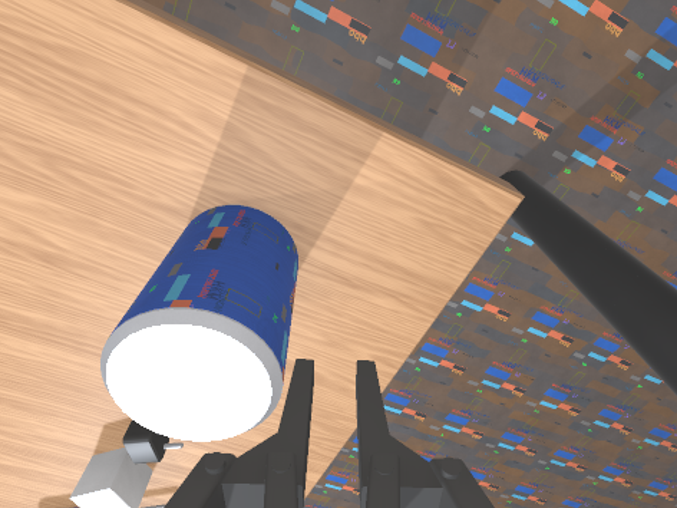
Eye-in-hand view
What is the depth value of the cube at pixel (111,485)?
322mm
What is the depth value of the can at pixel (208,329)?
154mm
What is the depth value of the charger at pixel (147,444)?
316mm
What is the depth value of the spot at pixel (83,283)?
273mm
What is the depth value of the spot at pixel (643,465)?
1497mm
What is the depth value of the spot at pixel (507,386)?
1292mm
